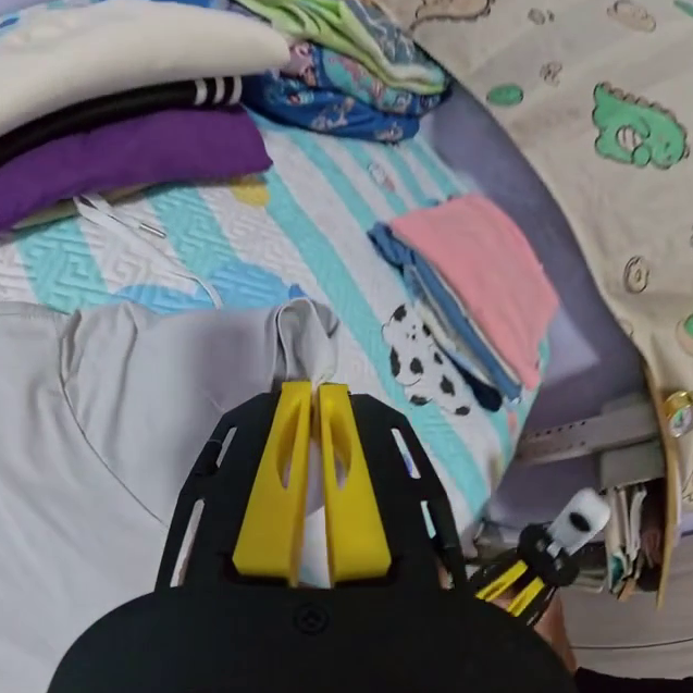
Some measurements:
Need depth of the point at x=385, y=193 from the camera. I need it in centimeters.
60.0

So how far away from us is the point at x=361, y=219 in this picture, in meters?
0.508

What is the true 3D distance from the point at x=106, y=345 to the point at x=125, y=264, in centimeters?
8.5

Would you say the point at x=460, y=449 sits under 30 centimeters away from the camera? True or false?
false

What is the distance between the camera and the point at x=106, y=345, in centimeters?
20.7

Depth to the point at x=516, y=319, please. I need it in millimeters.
483

